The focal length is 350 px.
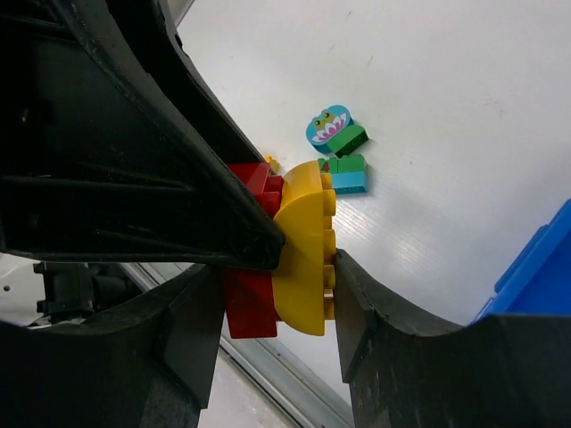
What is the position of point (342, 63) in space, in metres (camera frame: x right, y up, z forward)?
(0.070, 0.211, 0.498)

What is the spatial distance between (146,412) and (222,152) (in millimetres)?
95

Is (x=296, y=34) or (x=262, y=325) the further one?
(x=296, y=34)

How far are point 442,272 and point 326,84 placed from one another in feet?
0.976

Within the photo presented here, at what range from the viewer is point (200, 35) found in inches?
24.12

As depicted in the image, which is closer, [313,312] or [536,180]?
[313,312]

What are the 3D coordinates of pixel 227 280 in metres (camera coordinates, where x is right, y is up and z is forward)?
(-0.024, -0.026, 0.130)

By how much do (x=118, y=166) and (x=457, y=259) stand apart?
382mm

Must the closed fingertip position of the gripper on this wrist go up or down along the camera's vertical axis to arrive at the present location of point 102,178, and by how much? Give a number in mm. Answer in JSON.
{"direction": "up", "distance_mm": 28}

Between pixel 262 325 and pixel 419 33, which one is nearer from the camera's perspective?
pixel 262 325

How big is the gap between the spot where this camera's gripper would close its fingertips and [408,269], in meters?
0.299

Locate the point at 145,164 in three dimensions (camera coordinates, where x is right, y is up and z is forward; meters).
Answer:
(-0.041, 0.013, 0.098)

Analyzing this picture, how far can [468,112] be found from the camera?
0.421 metres

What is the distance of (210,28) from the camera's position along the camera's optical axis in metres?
0.608

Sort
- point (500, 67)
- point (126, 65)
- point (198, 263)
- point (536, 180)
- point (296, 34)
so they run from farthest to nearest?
1. point (296, 34)
2. point (500, 67)
3. point (536, 180)
4. point (198, 263)
5. point (126, 65)

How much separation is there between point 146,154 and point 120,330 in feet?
0.168

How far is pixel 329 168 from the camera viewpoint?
1.436 feet

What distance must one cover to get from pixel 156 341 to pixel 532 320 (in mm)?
66

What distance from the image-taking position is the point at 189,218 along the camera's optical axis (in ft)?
0.347

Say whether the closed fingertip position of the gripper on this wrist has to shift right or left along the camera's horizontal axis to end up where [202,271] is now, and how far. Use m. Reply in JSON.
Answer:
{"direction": "left", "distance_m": 0.023}

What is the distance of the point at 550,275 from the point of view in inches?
13.95

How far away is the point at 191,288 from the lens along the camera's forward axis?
0.098 m

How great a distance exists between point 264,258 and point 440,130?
0.384 metres

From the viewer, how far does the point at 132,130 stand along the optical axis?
0.094 meters

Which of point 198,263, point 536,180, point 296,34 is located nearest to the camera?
point 198,263

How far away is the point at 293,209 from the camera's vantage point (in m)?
0.114

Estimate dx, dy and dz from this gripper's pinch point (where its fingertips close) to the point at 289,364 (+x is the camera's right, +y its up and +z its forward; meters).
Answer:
(0.001, -0.175, 0.294)
